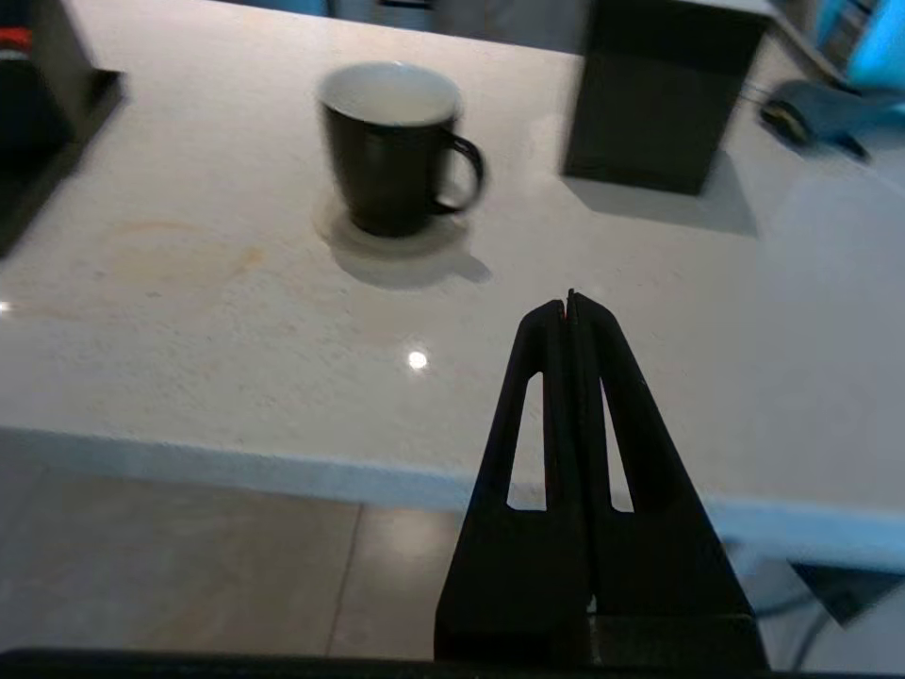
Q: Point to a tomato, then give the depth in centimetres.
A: I can't see the tomato here.
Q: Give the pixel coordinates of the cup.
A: (394, 152)
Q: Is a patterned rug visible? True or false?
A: false
